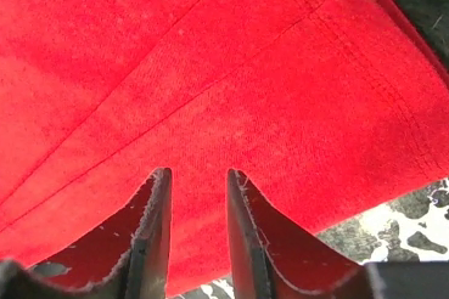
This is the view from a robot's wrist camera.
Prompt: Estimate how far the red cloth at pixel (61, 9) sits to the left or right of the gripper tips.
A: left by 0.075 meters B: right by 0.075 meters
Response: A

Prompt: What forward distance along the approach axis separates the fingertips from the red cloth at pixel (61, 9)?
A: 0.131 meters B: 0.275 meters
Response: A

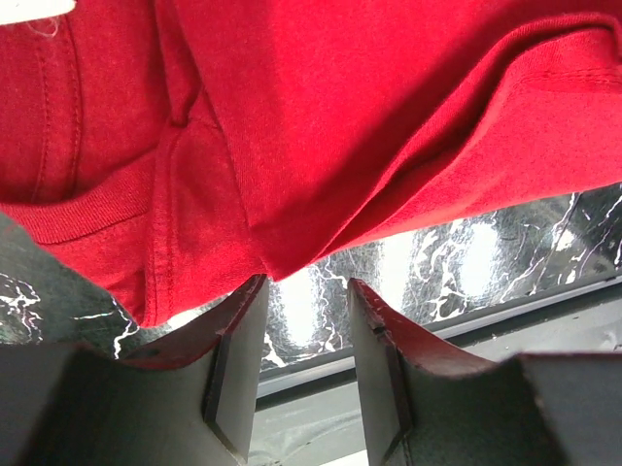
Prompt: Estimate how far the red cloth at pixel (195, 146) sits to the left or right of the gripper tips.
A: left by 0.036 meters B: right by 0.036 meters
Response: A

Prompt: What forward distance along the approach axis separates the fingertips from the red cloth at pixel (195, 146), in metres?
Response: 0.019 meters

